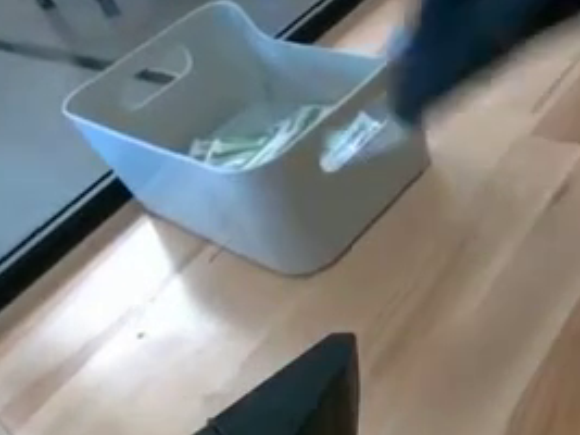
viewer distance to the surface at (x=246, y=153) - 468 millimetres
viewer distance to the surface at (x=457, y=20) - 193 millimetres
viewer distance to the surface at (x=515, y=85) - 459 millimetres
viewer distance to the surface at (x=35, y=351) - 431 millimetres
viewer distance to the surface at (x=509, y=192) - 383 millimetres
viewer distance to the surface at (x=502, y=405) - 286 millimetres
